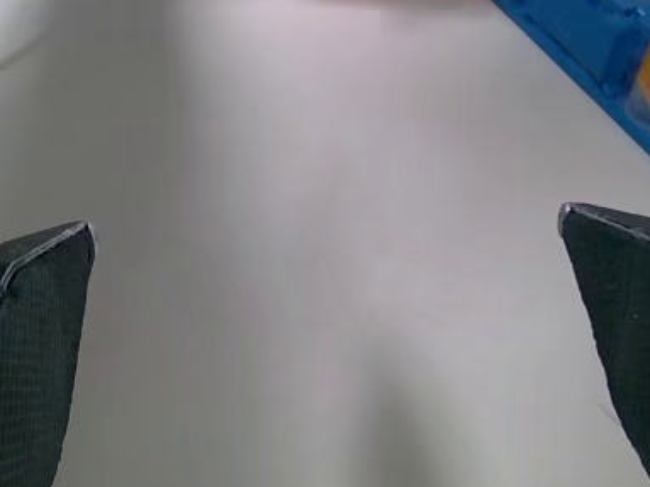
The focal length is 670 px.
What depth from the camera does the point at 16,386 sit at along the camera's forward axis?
68 millimetres

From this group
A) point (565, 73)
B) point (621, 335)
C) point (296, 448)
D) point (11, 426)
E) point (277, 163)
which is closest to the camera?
point (11, 426)

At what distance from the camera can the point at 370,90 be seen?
299 millimetres

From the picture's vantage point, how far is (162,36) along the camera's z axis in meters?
0.319

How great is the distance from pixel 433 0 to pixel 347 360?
23.2cm

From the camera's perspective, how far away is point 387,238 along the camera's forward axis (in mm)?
236

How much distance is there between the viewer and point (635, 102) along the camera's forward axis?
0.289m

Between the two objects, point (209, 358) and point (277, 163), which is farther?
point (277, 163)

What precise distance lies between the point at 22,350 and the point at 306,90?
0.789ft

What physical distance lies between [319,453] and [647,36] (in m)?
0.211

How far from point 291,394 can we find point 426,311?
5.2 cm

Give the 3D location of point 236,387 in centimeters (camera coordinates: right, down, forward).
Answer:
(-2.5, 4.1, 19.3)

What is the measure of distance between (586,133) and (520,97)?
0.108 feet

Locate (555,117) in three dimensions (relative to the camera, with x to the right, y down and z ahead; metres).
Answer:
(0.098, -0.054, 0.293)

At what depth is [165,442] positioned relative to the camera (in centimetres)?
17.9

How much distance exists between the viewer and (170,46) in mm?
314

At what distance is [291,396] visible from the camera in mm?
192

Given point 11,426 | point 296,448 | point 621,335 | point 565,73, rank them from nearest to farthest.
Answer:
point 11,426 < point 621,335 < point 296,448 < point 565,73

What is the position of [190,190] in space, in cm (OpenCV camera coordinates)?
(-5.0, -2.0, 24.8)

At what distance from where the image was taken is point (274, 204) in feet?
0.804

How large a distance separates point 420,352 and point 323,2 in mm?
216

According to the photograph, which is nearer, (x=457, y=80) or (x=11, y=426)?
(x=11, y=426)
